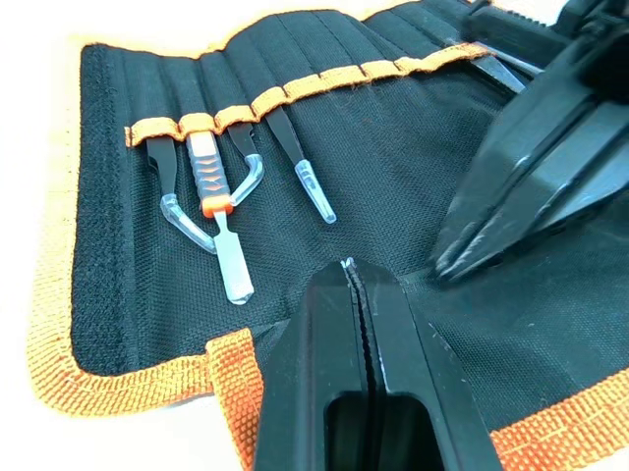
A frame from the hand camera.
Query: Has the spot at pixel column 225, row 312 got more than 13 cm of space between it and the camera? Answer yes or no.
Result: No
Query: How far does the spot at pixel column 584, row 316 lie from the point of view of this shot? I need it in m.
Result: It's roughly 0.094 m from the lens.
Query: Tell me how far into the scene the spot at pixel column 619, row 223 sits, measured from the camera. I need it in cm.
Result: Around 10.6 cm.
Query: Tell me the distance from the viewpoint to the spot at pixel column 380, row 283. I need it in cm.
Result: Depth: 8.4 cm.
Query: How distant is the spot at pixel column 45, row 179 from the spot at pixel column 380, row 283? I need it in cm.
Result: approx 10.4 cm
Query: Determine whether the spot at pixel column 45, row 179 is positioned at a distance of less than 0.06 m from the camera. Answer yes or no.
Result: No
